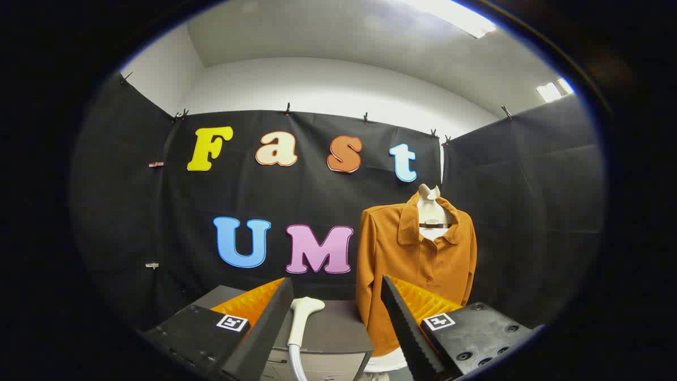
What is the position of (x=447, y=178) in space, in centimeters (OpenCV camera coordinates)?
(81.9, -11.7, 122.0)

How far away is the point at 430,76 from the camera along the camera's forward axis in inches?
59.32

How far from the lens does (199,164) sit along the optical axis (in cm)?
78.0

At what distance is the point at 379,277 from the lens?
42.5 cm

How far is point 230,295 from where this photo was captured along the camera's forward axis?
480 millimetres

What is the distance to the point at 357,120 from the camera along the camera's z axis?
112.7 centimetres

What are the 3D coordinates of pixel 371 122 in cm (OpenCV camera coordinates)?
(22.2, -52.7, 115.2)

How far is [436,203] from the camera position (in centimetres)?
52.9

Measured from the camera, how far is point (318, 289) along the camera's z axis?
2.862 feet

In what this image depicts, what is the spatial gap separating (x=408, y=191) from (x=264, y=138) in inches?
36.75

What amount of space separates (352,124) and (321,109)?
0.770ft

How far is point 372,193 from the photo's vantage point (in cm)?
104.6

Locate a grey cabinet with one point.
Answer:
(340, 340)

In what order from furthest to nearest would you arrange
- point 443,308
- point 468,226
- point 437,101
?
point 437,101 > point 468,226 > point 443,308

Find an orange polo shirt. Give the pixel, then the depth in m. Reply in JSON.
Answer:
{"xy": [414, 261], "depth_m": 0.446}

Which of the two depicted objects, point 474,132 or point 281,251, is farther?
point 474,132

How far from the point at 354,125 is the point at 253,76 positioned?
3.036 ft

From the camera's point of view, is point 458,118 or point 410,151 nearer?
point 410,151

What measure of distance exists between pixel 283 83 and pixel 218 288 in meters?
1.46

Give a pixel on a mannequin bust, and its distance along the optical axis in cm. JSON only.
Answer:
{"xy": [429, 200], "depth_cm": 52.6}
